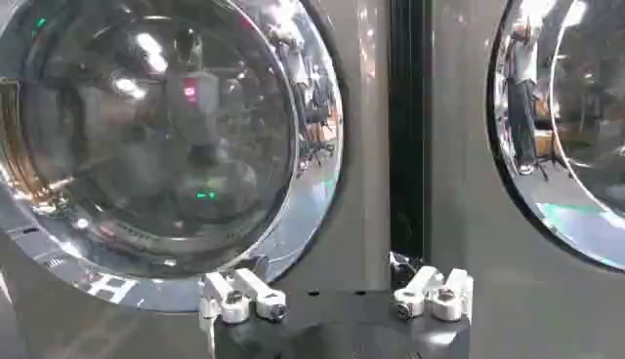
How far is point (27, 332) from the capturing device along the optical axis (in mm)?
507
